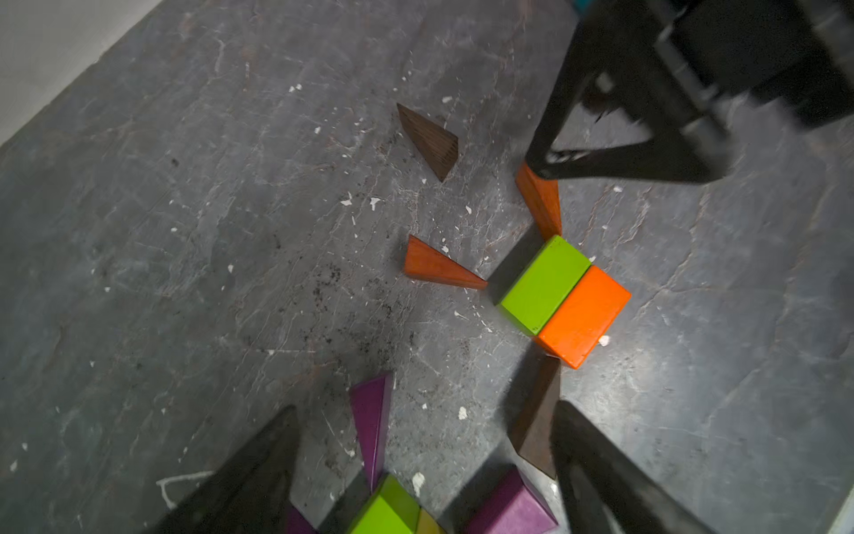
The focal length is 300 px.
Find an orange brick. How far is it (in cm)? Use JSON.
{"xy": [570, 334], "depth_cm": 18.7}
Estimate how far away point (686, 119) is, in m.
0.091
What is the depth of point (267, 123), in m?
0.284
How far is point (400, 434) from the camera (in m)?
0.211
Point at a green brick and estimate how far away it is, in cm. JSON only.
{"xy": [532, 301], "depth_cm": 19.4}
